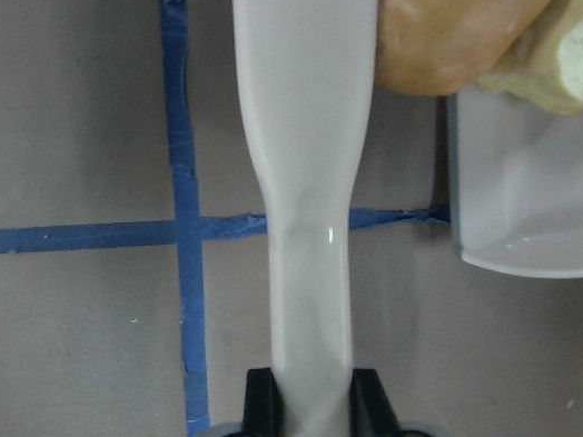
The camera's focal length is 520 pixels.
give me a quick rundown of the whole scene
Black gripper fingers at the bottom hold a long, glossy white handle-like object running up the middle of the view. The grey surface below has blue tape strips crossing on the left. At the upper right there's a rounded orange-brown object, a pale yellow one beside it, and a white tray-like piece below them.

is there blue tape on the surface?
Yes, there are strips of blue tape on the grey surface.

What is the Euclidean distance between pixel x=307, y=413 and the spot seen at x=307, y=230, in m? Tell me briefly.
Roughly 0.051 m.

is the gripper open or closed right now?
It's closed around a smooth white handle-like object.

